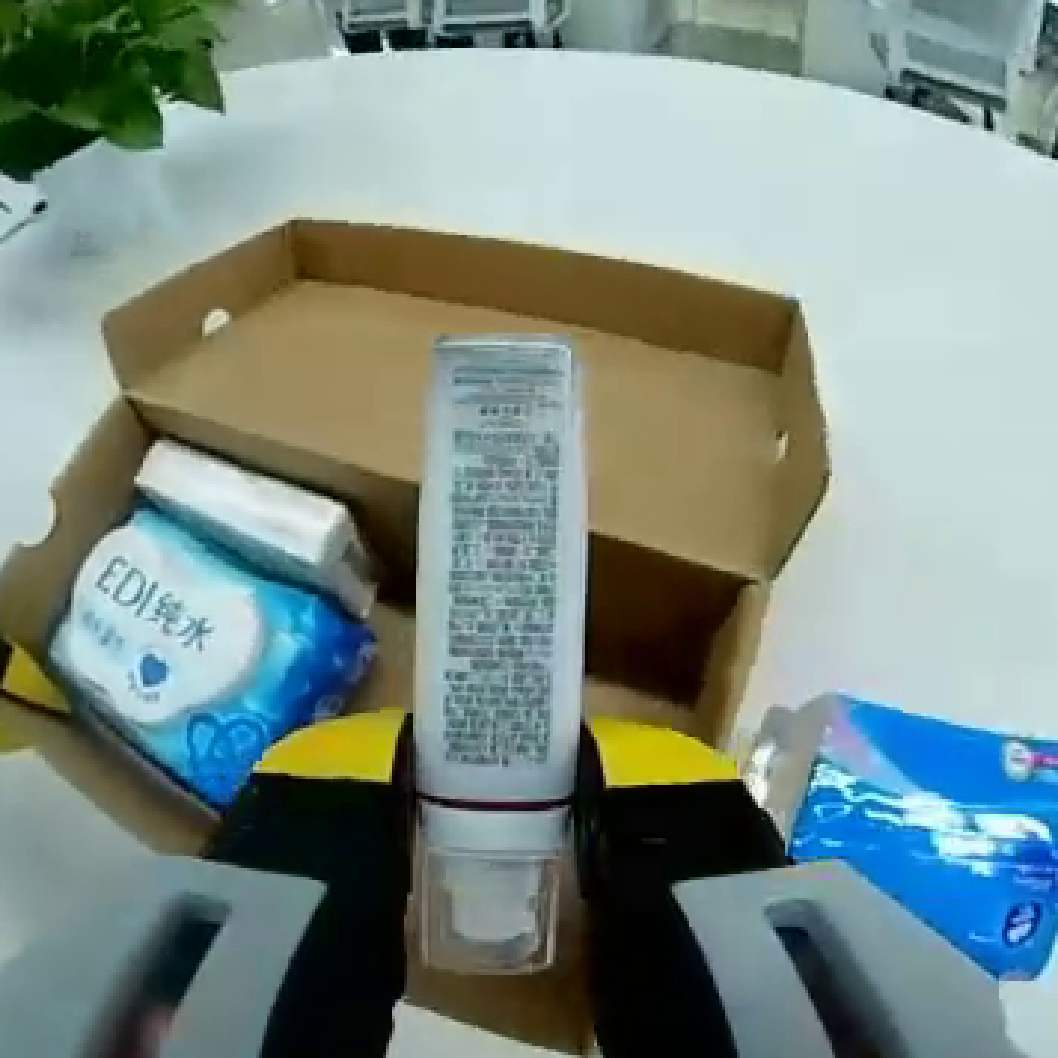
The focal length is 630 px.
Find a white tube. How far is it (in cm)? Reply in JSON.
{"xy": [497, 566], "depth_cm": 9.9}
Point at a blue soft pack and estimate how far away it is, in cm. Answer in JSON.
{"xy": [946, 809], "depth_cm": 13.4}
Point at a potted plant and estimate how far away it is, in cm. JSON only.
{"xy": [72, 54], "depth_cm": 40.2}
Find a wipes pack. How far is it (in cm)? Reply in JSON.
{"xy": [182, 646], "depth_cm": 21.7}
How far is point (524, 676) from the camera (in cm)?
9.6
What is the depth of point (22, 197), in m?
0.822
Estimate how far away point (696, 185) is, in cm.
48.7
